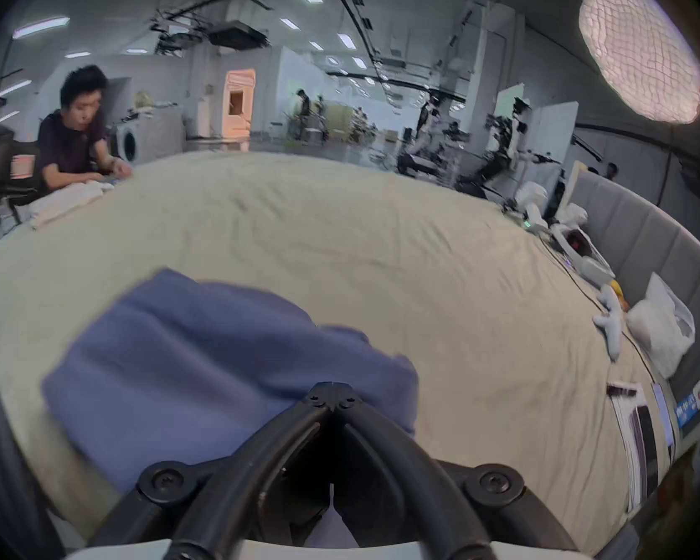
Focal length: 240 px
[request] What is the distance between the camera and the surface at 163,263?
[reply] Maybe 226 millimeters.
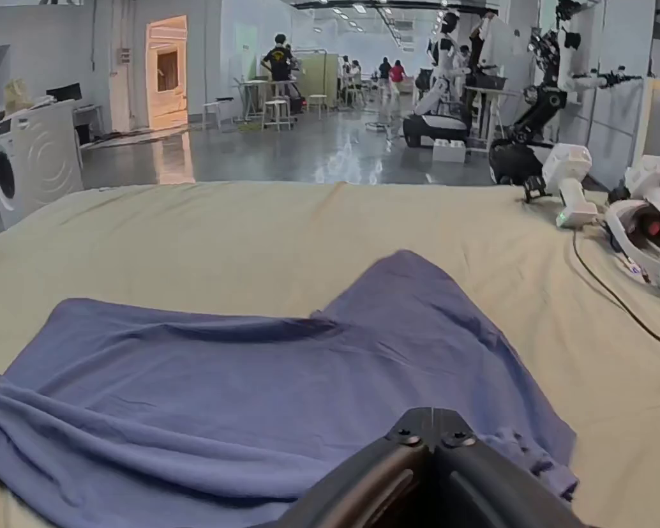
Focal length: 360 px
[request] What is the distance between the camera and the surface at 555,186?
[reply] Maybe 720 millimeters.
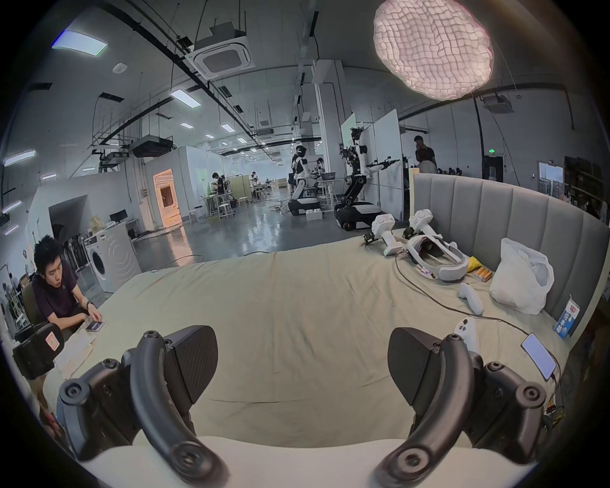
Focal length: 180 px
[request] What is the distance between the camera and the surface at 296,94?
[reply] Maybe 5285 millimeters.
